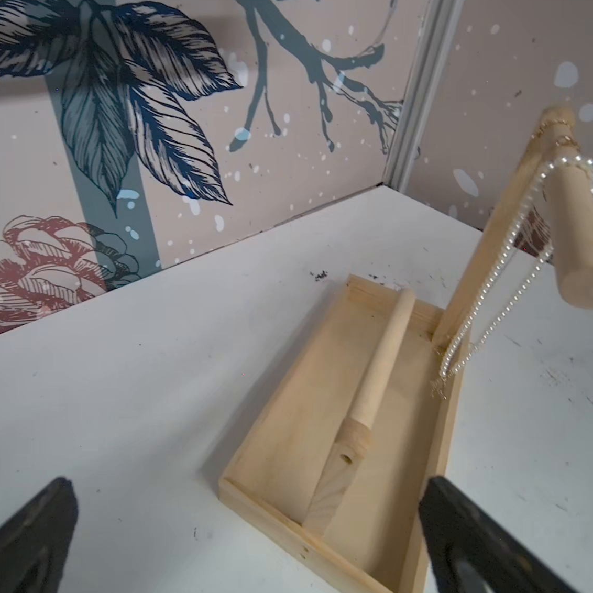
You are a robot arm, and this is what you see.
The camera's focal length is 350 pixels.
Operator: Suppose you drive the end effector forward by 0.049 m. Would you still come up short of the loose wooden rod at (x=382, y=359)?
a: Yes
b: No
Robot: a
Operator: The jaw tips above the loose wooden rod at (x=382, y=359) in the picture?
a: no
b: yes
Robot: a
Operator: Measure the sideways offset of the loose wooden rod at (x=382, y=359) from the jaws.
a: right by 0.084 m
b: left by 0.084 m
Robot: a
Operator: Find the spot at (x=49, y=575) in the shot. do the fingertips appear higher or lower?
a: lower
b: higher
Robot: b
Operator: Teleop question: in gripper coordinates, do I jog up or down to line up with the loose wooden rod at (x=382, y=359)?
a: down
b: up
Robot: a
